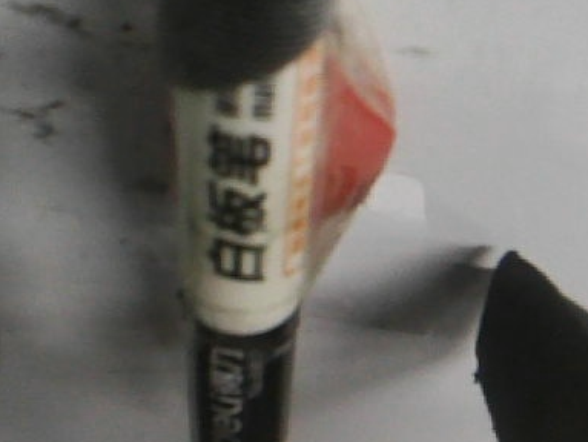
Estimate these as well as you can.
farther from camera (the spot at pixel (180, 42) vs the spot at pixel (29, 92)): the spot at pixel (29, 92)
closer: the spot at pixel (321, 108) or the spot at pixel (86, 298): the spot at pixel (321, 108)
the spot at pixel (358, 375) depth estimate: 145 millimeters
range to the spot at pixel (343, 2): 93 millimeters
